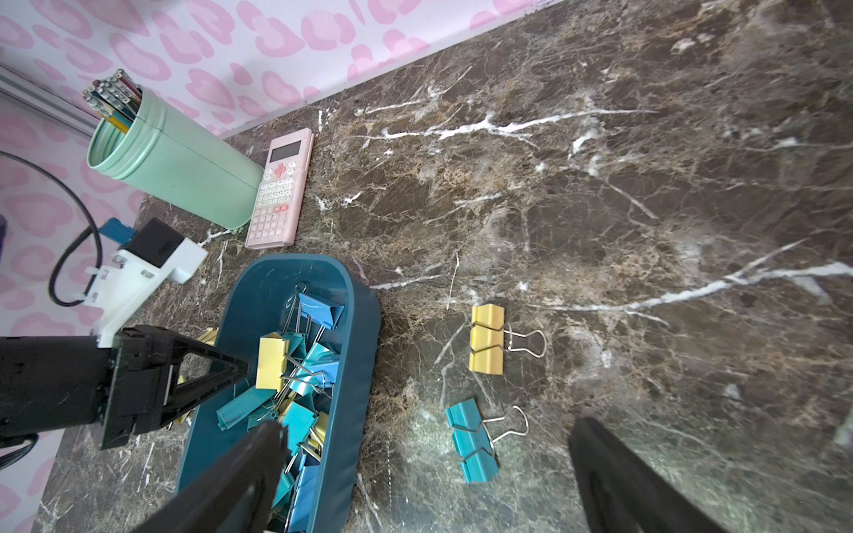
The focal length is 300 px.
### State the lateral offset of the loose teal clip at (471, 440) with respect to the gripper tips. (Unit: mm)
34 millimetres right.

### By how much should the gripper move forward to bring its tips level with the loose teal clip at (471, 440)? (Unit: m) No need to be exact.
About 0.08 metres.

